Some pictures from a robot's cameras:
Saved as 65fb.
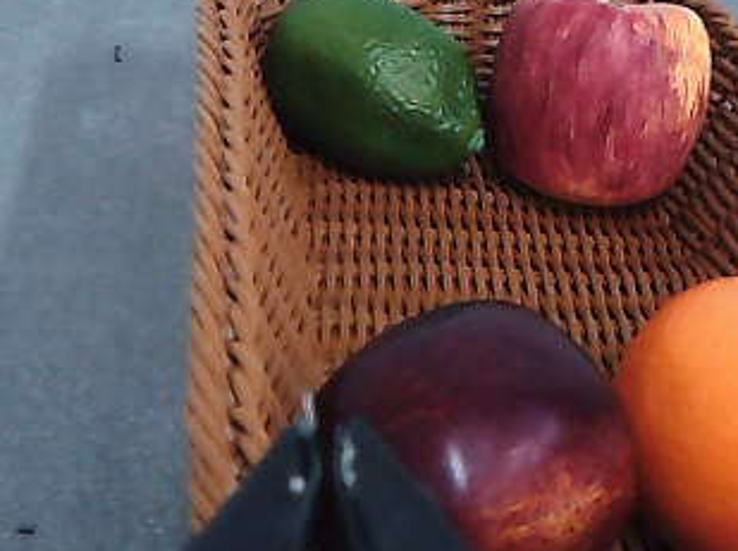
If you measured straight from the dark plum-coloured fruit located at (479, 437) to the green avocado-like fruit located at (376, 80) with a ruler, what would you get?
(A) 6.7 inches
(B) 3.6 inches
A

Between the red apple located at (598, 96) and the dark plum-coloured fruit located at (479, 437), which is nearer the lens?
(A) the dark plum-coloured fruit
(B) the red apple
A

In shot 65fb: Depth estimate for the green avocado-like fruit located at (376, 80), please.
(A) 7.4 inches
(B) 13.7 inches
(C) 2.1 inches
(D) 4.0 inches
B

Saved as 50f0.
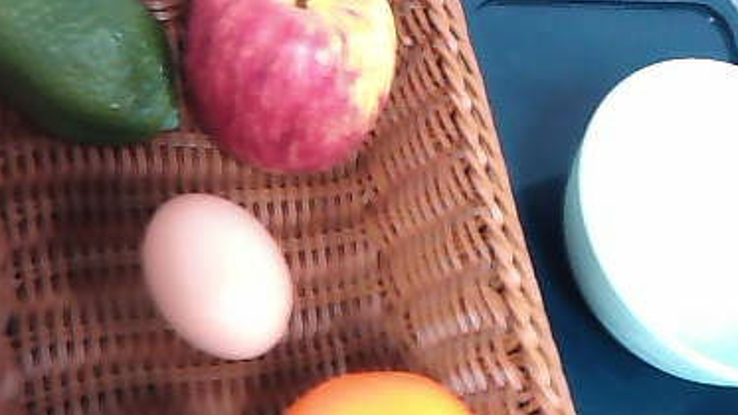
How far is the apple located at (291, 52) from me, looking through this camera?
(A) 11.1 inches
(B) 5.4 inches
A

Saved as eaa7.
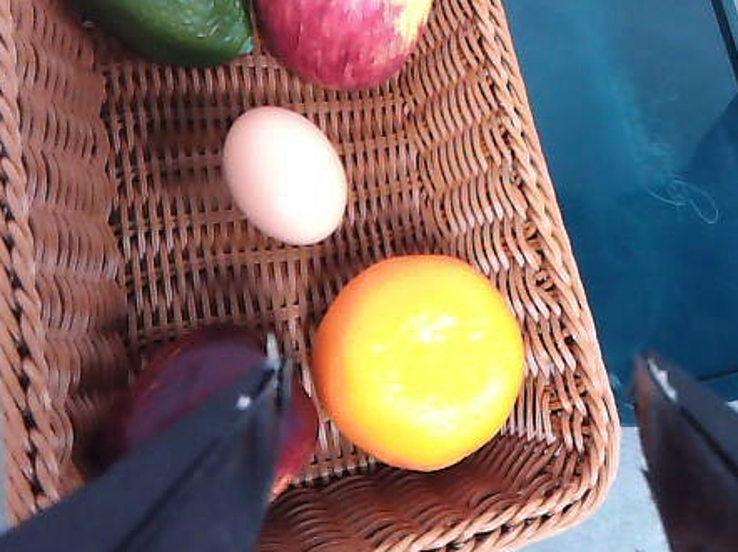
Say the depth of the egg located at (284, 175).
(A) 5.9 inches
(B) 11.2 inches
B

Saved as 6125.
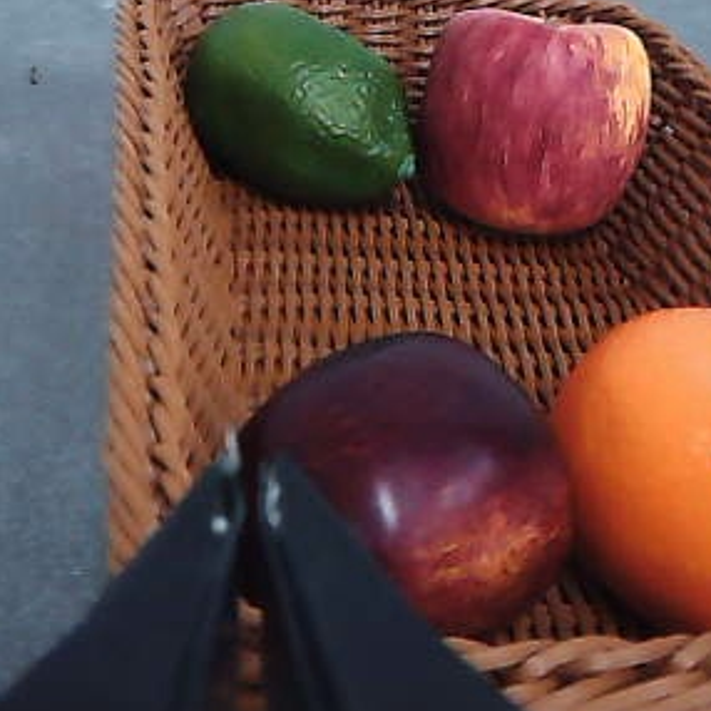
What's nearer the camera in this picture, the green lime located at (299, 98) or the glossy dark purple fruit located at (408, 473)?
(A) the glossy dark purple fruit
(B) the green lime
A

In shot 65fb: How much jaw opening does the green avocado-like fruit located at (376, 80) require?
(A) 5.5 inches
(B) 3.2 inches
B

